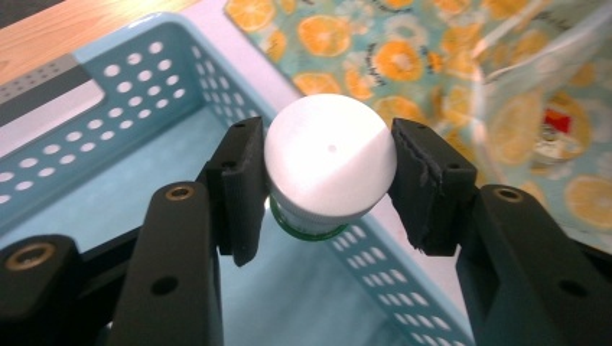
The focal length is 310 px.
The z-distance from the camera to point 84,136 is 212 mm.
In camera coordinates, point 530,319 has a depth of 49 mm.
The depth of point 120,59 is 188 mm.
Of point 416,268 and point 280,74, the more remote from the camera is point 280,74.
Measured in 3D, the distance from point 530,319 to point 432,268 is 197 mm.
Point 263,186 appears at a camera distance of 94 mm.
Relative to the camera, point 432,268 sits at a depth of 231 mm.
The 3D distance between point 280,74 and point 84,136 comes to 158 mm.
